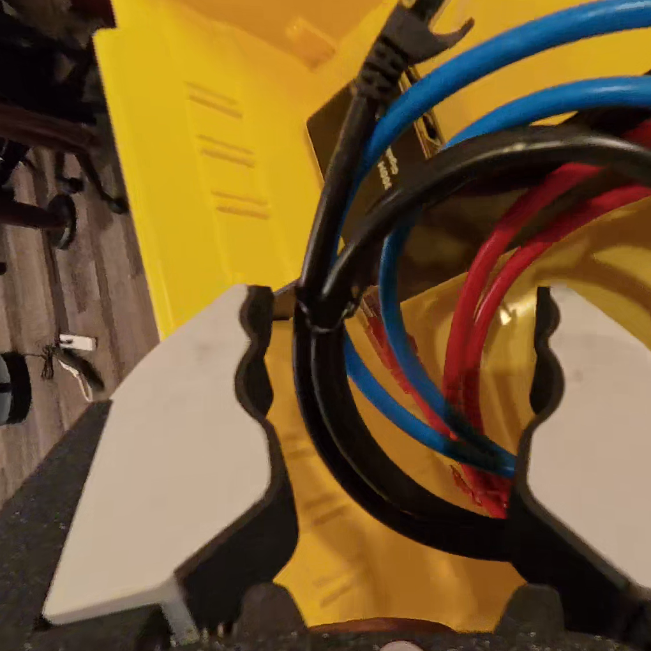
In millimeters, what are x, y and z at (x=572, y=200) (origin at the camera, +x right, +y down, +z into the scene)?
(70, -35, 135)

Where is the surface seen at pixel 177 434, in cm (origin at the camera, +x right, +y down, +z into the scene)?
(-2.2, 1.7, 8.6)

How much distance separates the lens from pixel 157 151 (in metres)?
0.186

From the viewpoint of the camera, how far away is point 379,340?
17.1 centimetres

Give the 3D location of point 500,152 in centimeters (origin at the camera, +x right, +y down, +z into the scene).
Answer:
(3.5, -3.4, 9.7)

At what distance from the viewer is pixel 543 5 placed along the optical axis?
0.179 m

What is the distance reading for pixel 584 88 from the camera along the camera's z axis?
94 mm

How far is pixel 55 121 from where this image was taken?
1.717 metres

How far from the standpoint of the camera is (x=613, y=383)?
85 mm

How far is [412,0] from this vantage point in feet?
0.327

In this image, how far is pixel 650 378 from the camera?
84mm

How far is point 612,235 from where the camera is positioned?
0.542ft
